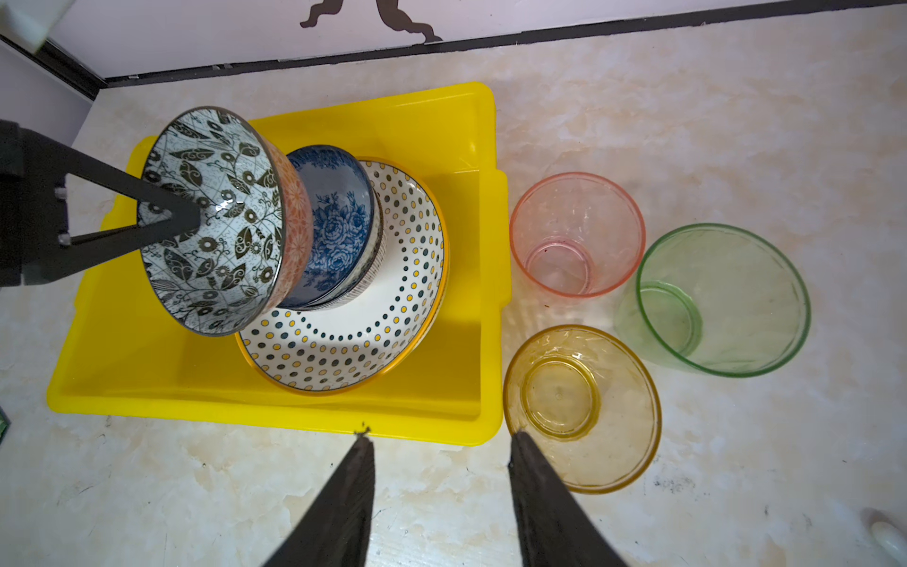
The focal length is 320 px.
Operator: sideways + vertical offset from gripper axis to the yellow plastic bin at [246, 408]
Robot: left: 12.9 cm, down: 8.9 cm
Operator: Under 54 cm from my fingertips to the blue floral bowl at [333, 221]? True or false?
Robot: true
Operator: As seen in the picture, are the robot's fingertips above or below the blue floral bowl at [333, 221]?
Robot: below
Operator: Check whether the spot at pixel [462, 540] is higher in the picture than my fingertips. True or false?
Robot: false
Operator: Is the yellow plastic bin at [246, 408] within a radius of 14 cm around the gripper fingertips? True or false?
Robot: false
